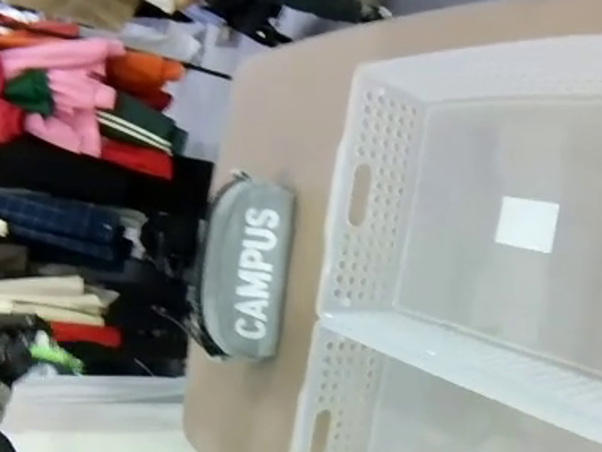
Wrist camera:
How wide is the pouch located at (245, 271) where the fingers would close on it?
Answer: 10 cm or so.
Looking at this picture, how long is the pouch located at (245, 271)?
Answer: Best guess, 20 cm.
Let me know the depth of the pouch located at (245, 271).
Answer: The pouch located at (245, 271) sits about 65 cm away.
